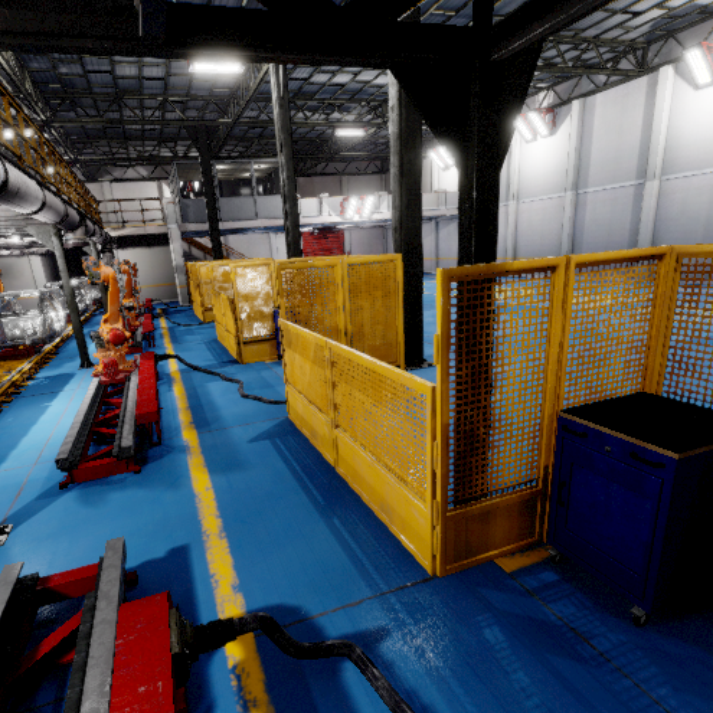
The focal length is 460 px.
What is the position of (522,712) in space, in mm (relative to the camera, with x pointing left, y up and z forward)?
(-874, -1896, 2379)

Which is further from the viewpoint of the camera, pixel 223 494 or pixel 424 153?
pixel 424 153

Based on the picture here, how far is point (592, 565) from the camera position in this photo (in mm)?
3190

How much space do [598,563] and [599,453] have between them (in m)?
0.78

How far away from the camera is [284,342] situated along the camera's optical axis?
6603 millimetres

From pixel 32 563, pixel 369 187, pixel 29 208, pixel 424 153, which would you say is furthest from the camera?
pixel 369 187

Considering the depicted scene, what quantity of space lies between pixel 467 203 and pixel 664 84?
2180cm

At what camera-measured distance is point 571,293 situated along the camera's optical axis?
11.0 ft

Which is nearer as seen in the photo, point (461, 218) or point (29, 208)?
point (461, 218)

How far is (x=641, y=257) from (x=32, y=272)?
2928 cm

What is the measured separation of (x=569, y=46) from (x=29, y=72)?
20.3m

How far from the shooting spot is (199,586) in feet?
11.0

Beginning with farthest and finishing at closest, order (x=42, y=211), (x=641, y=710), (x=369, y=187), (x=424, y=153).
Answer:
(x=369, y=187)
(x=424, y=153)
(x=42, y=211)
(x=641, y=710)

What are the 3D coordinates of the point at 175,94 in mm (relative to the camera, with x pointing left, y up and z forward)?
(7866, 11145, 20181)

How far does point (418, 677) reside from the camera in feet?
8.46

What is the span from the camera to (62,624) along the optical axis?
9.78 ft

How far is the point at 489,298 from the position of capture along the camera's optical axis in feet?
10.7

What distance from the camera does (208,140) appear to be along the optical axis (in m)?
21.0

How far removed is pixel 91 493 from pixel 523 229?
87.8 ft

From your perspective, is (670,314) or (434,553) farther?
(670,314)

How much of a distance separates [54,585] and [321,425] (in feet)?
10.3

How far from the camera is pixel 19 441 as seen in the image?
645 centimetres

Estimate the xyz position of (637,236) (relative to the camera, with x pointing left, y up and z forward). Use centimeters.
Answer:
(-1189, 498, 2136)
